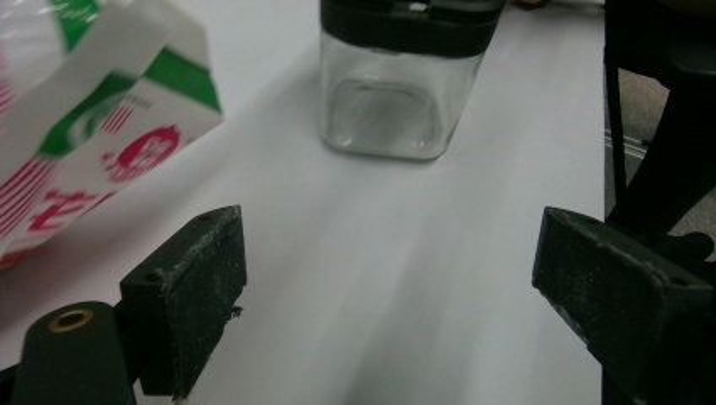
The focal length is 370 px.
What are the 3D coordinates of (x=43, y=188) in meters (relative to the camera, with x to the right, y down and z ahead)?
(-0.094, -0.004, 0.109)

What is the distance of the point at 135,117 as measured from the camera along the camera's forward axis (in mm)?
114

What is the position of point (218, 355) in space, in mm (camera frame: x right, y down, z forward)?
(-54, 59, 141)

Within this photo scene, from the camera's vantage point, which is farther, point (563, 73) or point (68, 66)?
point (563, 73)

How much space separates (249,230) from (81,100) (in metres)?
0.088

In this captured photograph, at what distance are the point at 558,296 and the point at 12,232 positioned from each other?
15.6 cm

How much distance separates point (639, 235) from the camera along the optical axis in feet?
1.383

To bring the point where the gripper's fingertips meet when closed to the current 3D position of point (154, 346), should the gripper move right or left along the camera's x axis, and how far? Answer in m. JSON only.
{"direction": "left", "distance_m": 0.045}

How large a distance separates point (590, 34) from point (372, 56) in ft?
0.862

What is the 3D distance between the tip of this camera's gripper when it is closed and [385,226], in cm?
6.9

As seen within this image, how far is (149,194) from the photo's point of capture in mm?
179

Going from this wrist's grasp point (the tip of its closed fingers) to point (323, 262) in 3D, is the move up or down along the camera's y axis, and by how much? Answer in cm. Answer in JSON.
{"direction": "down", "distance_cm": 2.0}

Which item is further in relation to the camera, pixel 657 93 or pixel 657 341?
pixel 657 93

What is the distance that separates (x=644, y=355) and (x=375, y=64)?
13.3 centimetres

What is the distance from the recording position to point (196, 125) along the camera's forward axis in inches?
5.26

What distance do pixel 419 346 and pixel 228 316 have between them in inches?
3.59

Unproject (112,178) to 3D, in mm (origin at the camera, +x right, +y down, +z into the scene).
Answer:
(-84, -8, 124)

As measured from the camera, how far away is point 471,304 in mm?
163

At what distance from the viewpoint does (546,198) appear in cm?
20.3

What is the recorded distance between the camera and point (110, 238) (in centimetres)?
16.3

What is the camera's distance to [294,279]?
0.162 m

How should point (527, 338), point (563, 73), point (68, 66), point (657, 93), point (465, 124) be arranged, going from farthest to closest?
point (657, 93)
point (563, 73)
point (465, 124)
point (527, 338)
point (68, 66)

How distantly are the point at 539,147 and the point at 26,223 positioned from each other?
24.6 cm

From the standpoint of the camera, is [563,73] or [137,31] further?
[563,73]

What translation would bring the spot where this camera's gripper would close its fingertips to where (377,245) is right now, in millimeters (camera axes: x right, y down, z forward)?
(0, 13, 62)

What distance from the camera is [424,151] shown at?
0.654 ft

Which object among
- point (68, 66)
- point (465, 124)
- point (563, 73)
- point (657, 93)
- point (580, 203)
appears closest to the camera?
point (68, 66)
